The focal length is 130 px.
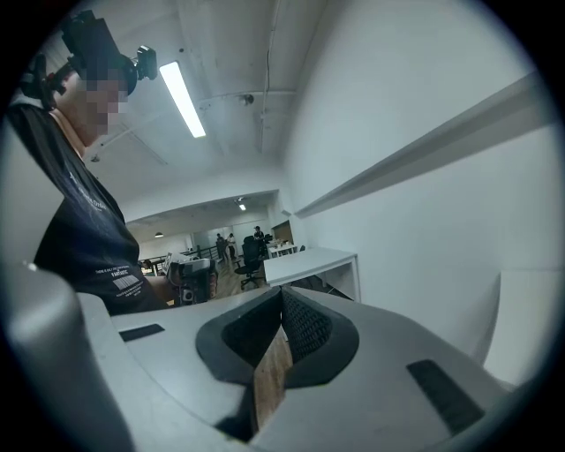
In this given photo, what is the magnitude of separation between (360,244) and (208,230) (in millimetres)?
5211

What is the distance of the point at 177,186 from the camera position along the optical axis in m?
2.787

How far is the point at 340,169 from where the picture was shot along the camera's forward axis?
123.4cm

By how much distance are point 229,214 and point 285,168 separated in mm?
3119

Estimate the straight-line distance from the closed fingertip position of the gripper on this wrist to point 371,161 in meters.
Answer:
1.148

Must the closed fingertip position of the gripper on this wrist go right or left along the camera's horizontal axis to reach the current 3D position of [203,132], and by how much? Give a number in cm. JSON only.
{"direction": "left", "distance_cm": 126.8}

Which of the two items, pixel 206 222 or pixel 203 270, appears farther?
pixel 206 222

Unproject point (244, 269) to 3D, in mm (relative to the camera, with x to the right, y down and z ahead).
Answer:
(-976, 1187, 3219)

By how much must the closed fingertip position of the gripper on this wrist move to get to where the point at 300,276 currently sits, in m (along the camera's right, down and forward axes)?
(0.197, 0.504, 1.212)

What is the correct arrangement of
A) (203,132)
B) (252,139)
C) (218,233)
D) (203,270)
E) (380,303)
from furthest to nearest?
(218,233), (252,139), (203,132), (380,303), (203,270)

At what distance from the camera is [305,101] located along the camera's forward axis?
4.621 feet

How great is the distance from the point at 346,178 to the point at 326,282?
1982 mm

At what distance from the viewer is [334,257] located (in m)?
1.547

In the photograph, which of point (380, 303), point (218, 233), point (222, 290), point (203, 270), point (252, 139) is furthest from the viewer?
point (218, 233)

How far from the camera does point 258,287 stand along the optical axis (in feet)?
9.837

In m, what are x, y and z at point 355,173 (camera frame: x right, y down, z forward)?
(0.650, -0.444, 1.054)

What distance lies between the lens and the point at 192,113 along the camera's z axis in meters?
1.280

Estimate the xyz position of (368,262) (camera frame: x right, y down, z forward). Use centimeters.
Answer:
(93.9, 42.9, 126.7)

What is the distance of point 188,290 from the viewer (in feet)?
0.921

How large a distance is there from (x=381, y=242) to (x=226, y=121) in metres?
3.046

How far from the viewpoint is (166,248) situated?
462.1 cm

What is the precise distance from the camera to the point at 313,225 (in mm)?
2494

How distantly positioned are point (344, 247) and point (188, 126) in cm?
287.0

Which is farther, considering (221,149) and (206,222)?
(206,222)

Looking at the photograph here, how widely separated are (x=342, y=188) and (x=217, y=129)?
259.5cm

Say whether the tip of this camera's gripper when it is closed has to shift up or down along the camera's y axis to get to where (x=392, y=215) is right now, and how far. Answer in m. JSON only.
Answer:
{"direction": "up", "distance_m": 0.115}

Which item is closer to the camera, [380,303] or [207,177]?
[380,303]
